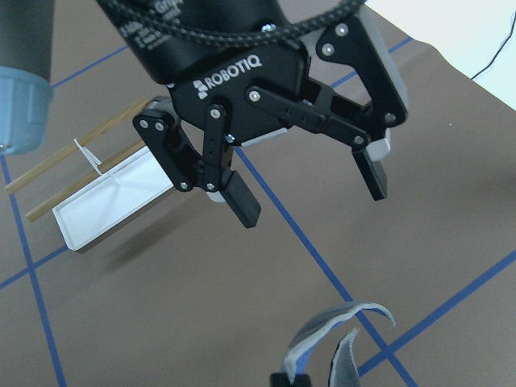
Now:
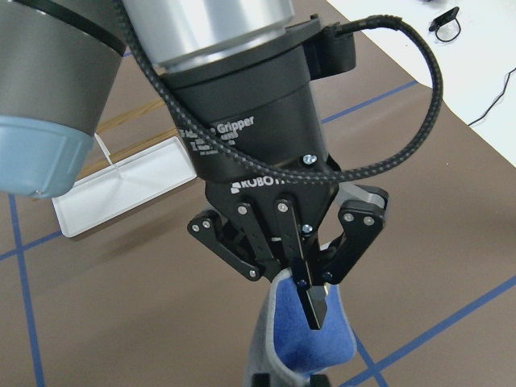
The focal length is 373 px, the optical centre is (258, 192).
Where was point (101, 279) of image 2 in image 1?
[111, 288]
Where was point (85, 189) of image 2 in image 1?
[85, 200]
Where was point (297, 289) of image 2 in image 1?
moved
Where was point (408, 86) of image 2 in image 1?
[403, 44]
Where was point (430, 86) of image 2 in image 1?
[425, 41]
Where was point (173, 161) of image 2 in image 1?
hidden
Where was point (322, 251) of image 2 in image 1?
moved
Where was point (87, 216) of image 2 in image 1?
[90, 227]
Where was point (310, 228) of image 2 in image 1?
moved
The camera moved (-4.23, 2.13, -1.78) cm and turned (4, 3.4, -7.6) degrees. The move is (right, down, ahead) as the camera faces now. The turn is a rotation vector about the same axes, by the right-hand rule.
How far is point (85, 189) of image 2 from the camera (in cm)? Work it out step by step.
Same point in image 1: (85, 200)
Lens distortion: small
With the camera's turn undone = (85, 200) rotated by (-4, -3.4, 7.6) degrees = (56, 201)
Disparity in x = 56 − 85 = -29 px
Pixels from centre = 56 − 258 = -202 px
Depth = (focal length × move right − pixels from centre × move ahead) ÷ disparity = (373 × (-4.23) − (-202) × (-1.78)) ÷ (-29) = (-1577.79 − 359.56) ÷ (-29) = -1937.35 ÷ (-29) = 66.8 cm
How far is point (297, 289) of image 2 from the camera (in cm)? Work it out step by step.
Same point in image 1: it moved, so can't triangulate
Depth by eye ≈ 24.2 cm
